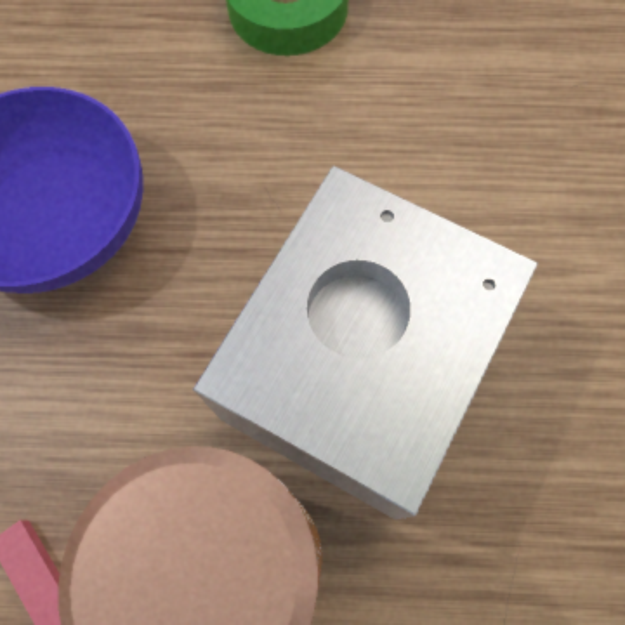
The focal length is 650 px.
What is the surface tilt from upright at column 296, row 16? ~90°
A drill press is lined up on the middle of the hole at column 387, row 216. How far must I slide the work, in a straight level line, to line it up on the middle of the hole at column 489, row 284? ~4.3 cm
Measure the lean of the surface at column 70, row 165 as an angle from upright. ~89°
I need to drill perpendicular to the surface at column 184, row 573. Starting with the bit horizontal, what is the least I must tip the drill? ~90°
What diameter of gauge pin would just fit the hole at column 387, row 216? ~0.5 cm
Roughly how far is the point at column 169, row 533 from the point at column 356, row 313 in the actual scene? ~12.3 cm
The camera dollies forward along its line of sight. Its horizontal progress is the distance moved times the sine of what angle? ~19°
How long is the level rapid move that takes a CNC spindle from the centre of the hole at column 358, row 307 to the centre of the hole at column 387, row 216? ~3.6 cm
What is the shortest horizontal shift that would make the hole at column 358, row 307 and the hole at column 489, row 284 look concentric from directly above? ~4.6 cm
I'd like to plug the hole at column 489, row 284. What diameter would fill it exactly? ~0.5 cm
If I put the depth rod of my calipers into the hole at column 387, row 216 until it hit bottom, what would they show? ~0.3 cm
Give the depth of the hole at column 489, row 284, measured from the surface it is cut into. ~0.4 cm
